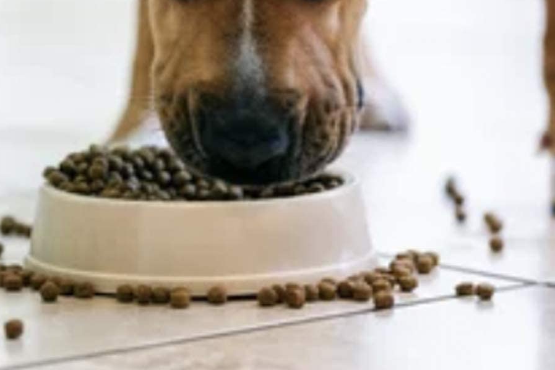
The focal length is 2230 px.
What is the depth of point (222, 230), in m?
1.216
